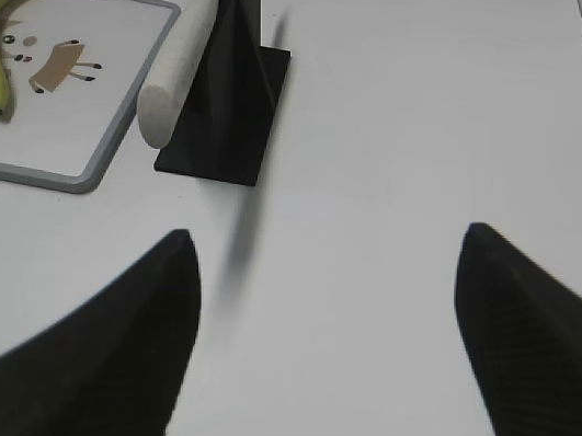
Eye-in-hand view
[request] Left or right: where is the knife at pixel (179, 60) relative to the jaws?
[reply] left
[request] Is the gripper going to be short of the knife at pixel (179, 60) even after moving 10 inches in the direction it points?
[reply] no
